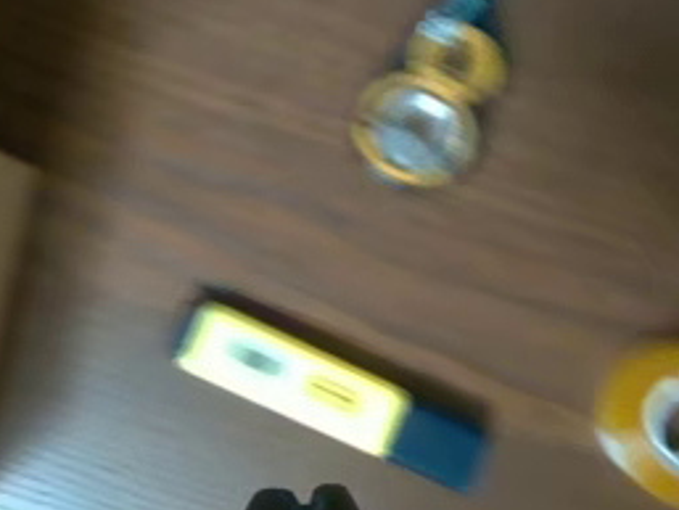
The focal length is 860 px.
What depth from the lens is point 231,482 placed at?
1.009ft

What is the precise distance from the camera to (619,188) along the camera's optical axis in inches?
12.62

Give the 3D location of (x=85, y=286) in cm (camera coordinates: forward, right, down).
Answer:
(30.7, -9.2, 1.1)

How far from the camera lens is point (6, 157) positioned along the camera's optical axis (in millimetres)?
277

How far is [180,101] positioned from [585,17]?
0.153 metres

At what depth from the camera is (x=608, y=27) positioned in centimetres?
32.3

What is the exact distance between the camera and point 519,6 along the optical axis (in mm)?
320

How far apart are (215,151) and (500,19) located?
116 millimetres

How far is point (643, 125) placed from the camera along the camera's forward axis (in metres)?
0.322

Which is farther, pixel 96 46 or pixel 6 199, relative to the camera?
pixel 96 46

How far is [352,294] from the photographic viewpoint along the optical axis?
1.026 ft

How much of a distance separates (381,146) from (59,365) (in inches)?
5.51

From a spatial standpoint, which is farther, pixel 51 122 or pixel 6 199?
pixel 51 122

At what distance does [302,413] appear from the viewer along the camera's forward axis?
297 millimetres

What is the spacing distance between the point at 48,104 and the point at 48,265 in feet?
0.194

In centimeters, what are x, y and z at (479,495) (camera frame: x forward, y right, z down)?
(31.3, 5.0, 8.6)

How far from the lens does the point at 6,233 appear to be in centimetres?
29.0

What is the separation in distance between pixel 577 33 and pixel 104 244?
7.52 inches

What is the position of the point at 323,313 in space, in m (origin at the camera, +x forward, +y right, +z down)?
(0.312, -0.006, 0.021)

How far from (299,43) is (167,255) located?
92 millimetres
